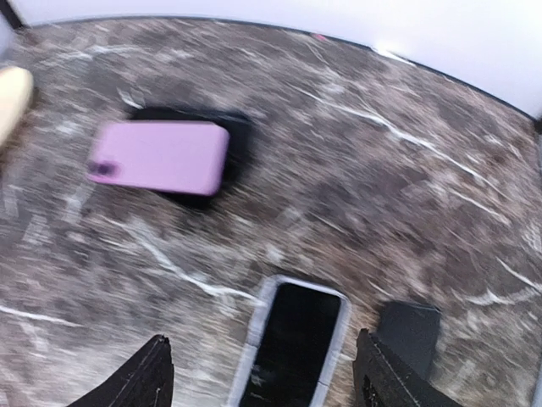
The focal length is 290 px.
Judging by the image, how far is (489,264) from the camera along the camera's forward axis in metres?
0.27

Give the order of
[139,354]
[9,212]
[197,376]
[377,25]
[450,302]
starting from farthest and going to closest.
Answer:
[377,25] > [9,212] > [450,302] > [197,376] > [139,354]

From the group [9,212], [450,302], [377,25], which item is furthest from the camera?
[377,25]

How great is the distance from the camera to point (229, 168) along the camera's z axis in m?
0.27

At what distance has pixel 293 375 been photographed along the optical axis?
0.746 feet

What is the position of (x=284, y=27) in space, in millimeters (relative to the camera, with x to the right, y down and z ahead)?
(35, -285, 409)

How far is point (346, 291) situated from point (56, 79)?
522mm

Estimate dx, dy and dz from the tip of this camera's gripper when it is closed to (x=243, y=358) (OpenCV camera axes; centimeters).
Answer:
(-1.9, 8.9, 14.8)

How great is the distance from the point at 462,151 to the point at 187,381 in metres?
0.42

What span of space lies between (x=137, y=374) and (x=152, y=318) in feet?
0.69

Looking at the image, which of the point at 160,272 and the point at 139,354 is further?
the point at 160,272

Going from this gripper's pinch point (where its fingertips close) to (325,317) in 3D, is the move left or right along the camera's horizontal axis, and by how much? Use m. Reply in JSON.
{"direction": "right", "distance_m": 0.056}

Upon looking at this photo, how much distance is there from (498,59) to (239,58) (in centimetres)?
40.9

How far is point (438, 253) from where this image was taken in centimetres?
27.4

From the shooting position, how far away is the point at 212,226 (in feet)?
0.93

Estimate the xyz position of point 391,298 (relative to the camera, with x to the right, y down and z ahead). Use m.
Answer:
(0.127, 0.093, 0.260)

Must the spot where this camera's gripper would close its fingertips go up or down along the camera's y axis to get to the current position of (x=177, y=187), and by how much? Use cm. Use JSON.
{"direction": "up", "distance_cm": 6.7}

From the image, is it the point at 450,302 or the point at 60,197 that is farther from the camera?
the point at 60,197

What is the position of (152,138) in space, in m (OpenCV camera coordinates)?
(-0.111, -0.066, 0.274)

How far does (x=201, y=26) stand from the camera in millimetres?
392

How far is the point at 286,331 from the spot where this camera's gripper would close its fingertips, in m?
0.16

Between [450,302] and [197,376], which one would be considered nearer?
[197,376]

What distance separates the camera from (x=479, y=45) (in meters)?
0.31

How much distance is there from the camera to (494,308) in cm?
25.0

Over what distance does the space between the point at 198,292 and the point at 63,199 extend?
0.20 m

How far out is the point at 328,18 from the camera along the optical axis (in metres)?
0.37

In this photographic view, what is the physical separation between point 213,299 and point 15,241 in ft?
0.90
